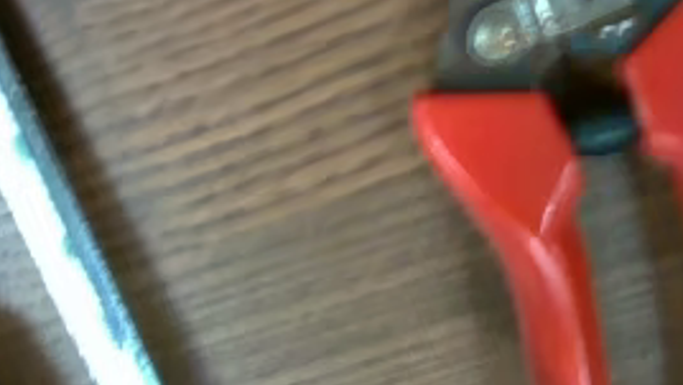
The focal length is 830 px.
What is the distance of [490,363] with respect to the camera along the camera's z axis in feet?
0.496

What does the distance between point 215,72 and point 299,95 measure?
1.4 centimetres

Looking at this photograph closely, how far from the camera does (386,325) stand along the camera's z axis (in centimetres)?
15.0

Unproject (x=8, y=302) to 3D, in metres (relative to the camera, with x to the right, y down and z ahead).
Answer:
(-0.060, 0.020, 0.154)

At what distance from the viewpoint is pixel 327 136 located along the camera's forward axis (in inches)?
5.62

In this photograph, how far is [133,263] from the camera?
151 millimetres

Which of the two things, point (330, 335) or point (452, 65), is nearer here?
point (452, 65)

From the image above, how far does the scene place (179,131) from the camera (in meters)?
0.144

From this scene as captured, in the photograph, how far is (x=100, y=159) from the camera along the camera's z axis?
0.147 m

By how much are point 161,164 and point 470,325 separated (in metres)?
0.062

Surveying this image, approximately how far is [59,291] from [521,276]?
79 millimetres

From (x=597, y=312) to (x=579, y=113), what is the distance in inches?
1.31

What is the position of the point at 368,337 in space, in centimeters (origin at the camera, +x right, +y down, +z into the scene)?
(0.5, 2.7, 15.1)

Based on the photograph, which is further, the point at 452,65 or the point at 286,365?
the point at 286,365

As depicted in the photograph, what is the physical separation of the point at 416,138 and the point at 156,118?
0.044 m

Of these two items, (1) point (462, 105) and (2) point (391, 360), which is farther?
(2) point (391, 360)

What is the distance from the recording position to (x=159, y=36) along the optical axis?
5.54 inches

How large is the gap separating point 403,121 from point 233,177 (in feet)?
0.102

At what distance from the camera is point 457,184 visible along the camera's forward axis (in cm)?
13.0

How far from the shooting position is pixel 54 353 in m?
0.156

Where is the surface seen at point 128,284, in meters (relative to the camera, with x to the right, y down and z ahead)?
(-0.038, 0.017, 0.152)
